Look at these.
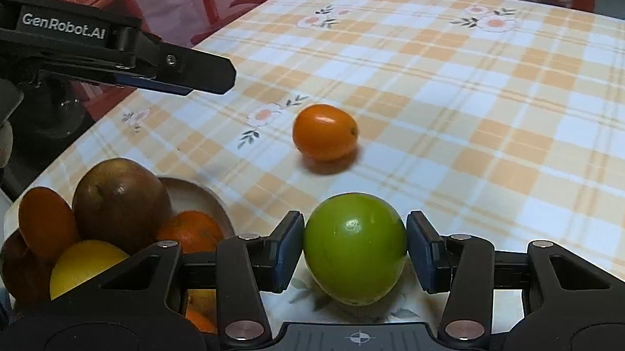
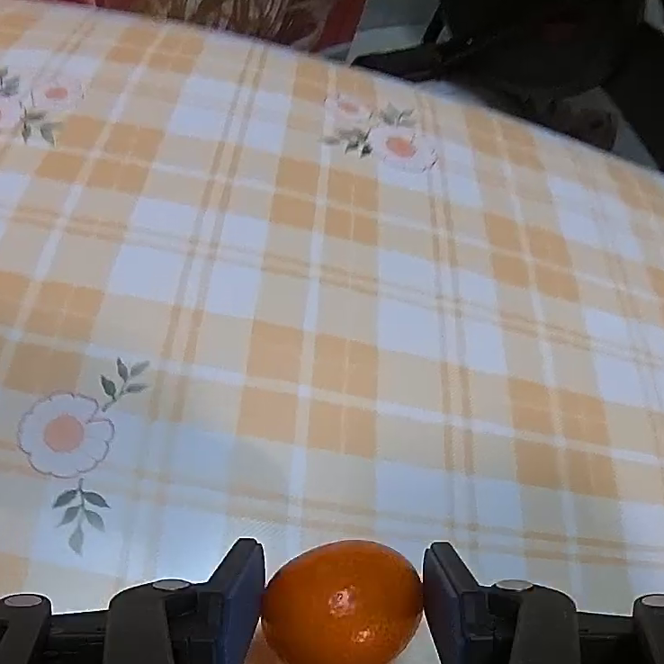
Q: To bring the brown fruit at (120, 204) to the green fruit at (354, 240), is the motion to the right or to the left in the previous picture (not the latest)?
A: right
